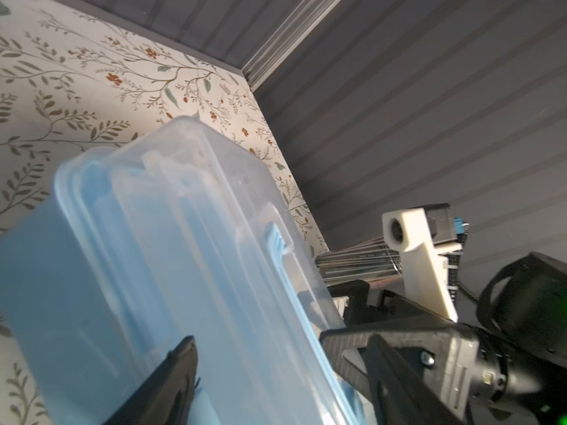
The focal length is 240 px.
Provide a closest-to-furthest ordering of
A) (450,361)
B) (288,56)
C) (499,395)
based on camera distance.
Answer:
(450,361) < (499,395) < (288,56)

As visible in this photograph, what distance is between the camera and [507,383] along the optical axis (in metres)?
0.180

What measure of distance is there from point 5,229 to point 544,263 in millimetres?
383

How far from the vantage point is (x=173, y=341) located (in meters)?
0.106

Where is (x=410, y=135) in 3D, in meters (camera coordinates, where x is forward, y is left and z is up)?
(0.465, -0.247, 0.140)

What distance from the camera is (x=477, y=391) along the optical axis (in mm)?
180

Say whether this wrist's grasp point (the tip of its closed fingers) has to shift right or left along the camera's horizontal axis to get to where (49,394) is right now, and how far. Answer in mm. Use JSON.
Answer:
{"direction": "left", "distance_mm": 137}

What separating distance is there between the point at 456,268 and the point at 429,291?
0.040 meters

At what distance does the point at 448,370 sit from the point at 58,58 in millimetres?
404

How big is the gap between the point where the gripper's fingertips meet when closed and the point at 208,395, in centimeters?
4.1

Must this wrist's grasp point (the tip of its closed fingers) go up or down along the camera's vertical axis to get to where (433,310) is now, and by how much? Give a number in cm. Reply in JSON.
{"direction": "down", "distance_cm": 2.1}

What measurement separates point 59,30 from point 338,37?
454 mm

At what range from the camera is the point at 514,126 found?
1.285ft

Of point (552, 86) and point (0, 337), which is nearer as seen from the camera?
point (0, 337)

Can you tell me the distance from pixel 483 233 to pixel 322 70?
0.438 meters

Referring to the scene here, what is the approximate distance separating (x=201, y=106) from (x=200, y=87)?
42mm

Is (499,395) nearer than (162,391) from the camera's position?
No

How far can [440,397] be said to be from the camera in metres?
0.139

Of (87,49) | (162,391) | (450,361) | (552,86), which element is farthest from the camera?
(552,86)

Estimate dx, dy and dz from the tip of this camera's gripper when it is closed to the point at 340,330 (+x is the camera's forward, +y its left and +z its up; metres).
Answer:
(0.058, -0.038, -0.019)

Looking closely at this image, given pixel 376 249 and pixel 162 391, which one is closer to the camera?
pixel 162 391

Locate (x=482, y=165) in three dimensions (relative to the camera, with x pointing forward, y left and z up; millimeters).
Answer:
(421, -350, 76)

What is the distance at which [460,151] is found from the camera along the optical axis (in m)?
0.433

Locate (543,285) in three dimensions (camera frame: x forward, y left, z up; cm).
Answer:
(17.2, -18.6, -4.9)

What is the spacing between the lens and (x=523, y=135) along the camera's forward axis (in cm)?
38.9

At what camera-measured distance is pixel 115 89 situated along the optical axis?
0.270m

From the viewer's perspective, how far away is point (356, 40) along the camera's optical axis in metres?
0.477
